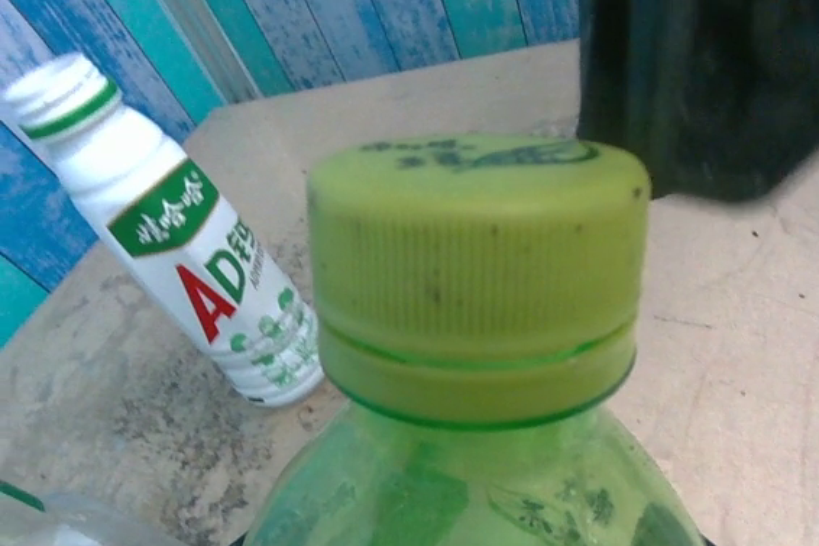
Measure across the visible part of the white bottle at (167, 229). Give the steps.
Physical size ≈ 5.5 cm
Endpoints: (125, 266), (216, 187)
Size in pixels = sqrt((216 - 125)^2 + (266 - 187)^2) = 121 px
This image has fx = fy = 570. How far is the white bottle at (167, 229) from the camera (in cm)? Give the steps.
Distance from the camera = focal length * physical size / size in pixels = 570 * 5.5 / 121 = 25.9 cm
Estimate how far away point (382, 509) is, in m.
0.062
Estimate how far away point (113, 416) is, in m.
0.391
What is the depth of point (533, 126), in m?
0.470
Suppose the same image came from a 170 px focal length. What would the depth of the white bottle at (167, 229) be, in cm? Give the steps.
Distance from the camera = focal length * physical size / size in pixels = 170 * 5.5 / 121 = 7.7 cm
